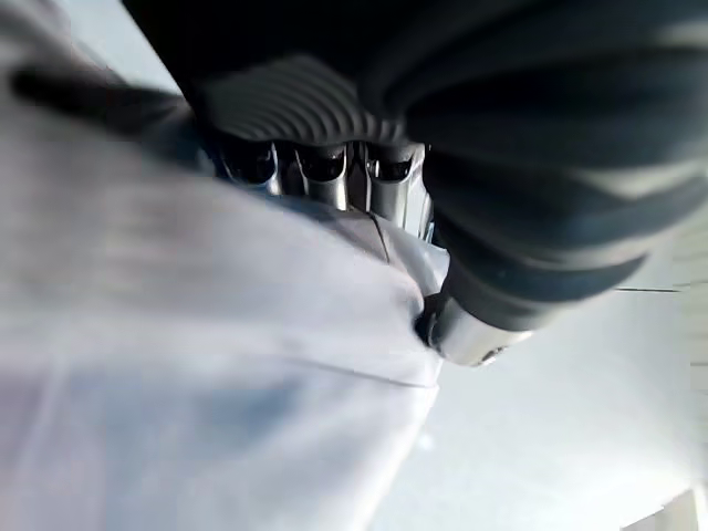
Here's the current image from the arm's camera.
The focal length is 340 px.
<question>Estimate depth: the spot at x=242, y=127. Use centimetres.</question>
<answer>8.8 centimetres</answer>
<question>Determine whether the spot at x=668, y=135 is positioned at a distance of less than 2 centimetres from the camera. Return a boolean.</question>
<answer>false</answer>
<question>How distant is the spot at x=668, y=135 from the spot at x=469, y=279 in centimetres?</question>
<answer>4.5 centimetres</answer>
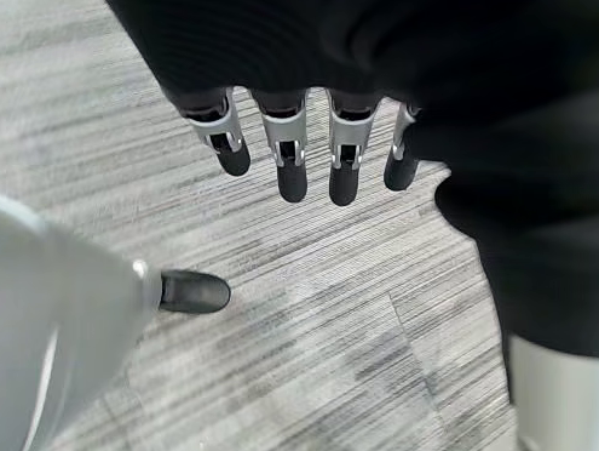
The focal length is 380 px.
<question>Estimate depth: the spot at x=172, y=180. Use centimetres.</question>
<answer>57.0 centimetres</answer>
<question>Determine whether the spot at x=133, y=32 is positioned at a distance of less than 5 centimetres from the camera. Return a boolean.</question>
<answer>false</answer>
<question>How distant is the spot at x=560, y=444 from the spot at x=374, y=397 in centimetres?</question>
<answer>63.2 centimetres</answer>
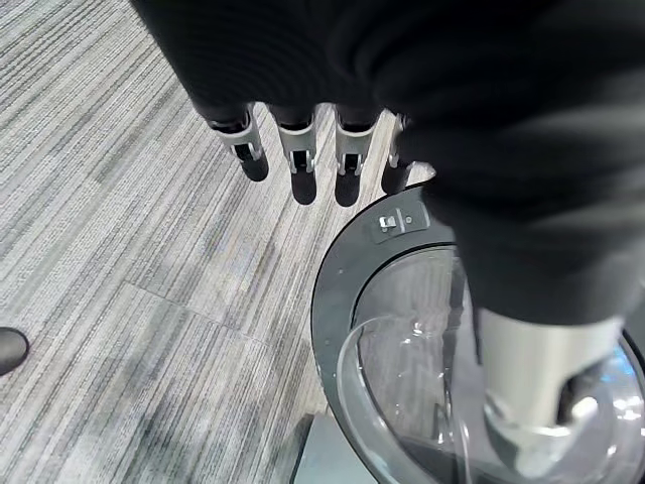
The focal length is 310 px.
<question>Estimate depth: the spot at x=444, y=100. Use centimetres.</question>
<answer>5.5 centimetres</answer>
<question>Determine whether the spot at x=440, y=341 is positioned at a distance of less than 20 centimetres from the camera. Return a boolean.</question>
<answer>false</answer>
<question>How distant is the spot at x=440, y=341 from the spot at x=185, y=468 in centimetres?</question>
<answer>47.3 centimetres</answer>
